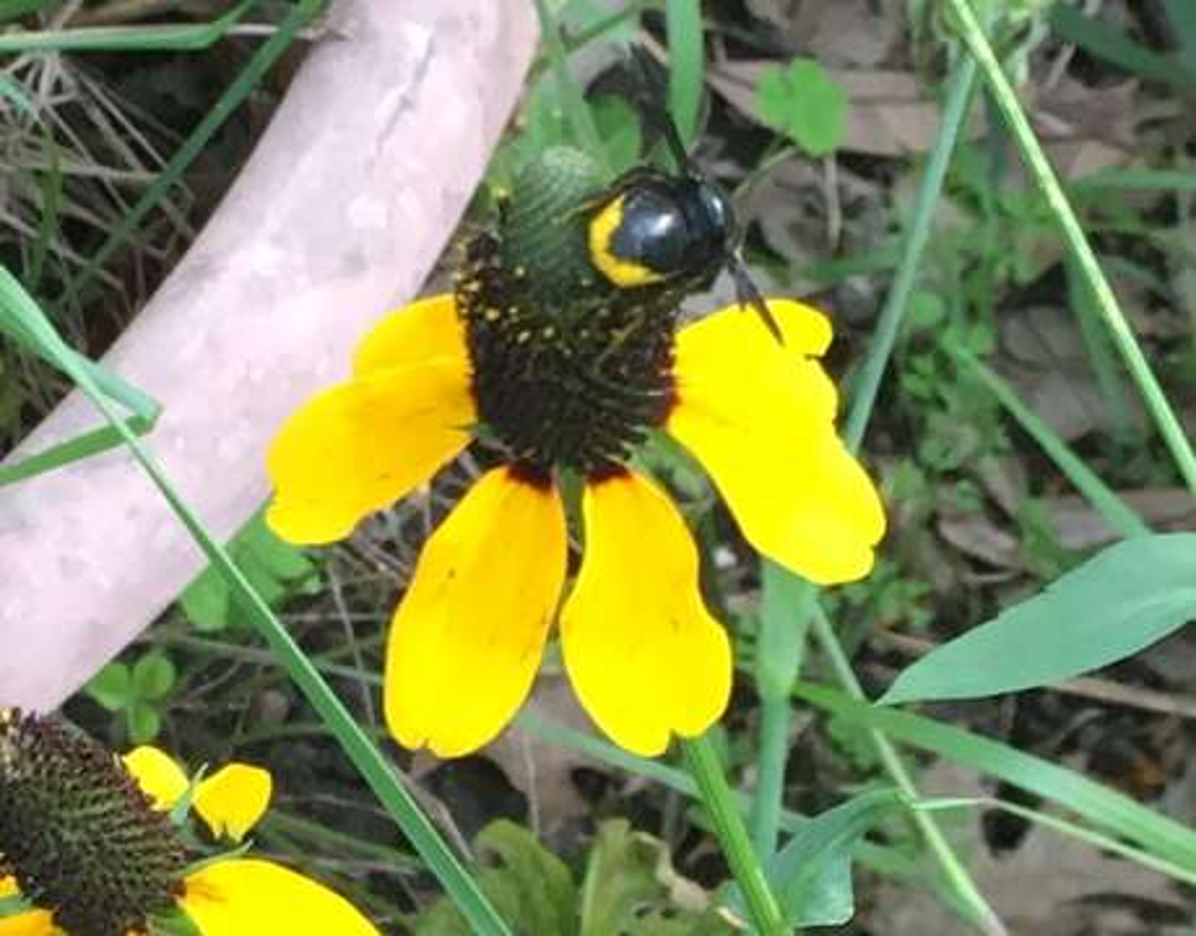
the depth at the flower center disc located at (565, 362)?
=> 312 mm.
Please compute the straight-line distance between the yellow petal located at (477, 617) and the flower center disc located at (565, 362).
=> 21 mm.
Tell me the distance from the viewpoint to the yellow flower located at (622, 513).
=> 316 mm.
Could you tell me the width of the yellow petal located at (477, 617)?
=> 11 mm.
